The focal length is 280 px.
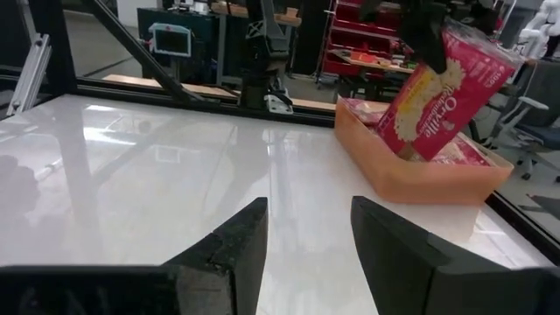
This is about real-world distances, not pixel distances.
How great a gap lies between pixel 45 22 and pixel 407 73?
285.1 cm

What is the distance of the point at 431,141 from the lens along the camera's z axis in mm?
354

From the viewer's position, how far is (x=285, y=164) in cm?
42.5

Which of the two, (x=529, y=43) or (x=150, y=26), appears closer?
(x=150, y=26)

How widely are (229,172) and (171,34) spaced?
226.7 cm

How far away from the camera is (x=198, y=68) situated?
2520mm

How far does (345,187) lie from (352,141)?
0.343ft

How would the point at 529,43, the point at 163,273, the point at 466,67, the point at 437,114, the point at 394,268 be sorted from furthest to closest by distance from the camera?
the point at 529,43
the point at 437,114
the point at 466,67
the point at 394,268
the point at 163,273

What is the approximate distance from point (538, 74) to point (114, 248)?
356.7cm

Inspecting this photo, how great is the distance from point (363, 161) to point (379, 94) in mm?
2597

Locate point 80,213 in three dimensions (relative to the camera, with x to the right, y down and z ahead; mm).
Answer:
(-198, 54, 276)

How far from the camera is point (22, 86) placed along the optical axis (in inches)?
17.59

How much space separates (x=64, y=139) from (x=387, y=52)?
11.550ft

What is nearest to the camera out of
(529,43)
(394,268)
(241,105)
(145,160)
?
(394,268)

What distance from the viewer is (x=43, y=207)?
0.274 meters

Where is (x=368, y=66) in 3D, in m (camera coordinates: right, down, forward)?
(0.854, -0.906, 2.745)

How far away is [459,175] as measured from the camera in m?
0.365

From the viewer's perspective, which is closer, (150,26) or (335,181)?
(335,181)

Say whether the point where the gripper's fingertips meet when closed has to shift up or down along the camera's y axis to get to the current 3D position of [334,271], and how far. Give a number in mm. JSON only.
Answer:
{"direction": "down", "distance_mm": 88}

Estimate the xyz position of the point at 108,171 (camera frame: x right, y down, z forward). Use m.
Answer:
(-0.210, 0.016, 0.339)

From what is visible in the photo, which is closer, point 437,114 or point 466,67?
point 466,67

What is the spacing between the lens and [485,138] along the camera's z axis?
307.8cm

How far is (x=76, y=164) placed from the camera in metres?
0.341

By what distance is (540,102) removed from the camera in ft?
8.609

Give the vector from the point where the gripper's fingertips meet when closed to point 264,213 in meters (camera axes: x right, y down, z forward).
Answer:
(-0.016, -0.001, -0.019)

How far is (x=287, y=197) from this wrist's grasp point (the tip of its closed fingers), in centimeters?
24.7

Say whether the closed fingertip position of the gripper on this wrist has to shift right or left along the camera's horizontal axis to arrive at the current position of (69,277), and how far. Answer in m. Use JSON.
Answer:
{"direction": "left", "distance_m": 0.037}
